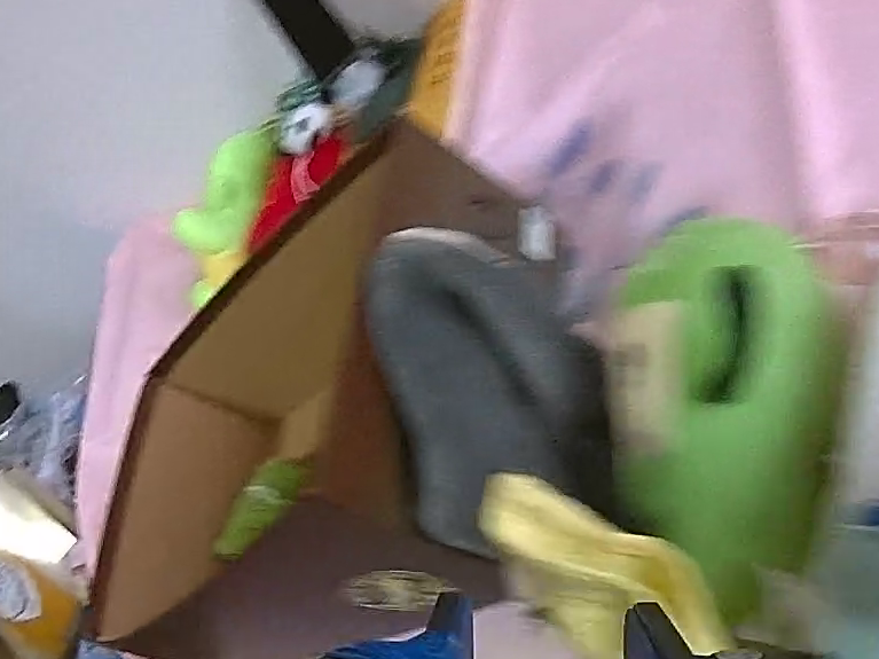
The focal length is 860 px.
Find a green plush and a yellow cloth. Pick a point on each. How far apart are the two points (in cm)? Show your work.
Green plush: at (729, 340), depth ≈ 22.0 cm
Yellow cloth: at (570, 563), depth ≈ 20.0 cm
Difference across the image ≈ 6.9 cm
Depth difference = 22.0 - 20.0 = 2.0 cm
Distance = √(difference across the image² + depth difference²) = √(6.9² + 2.0²) = 7.2 cm
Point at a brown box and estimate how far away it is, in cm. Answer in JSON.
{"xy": [271, 371], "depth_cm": 54.6}
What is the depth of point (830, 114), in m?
0.315
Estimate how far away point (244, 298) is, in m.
0.485
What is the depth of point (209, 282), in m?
0.791
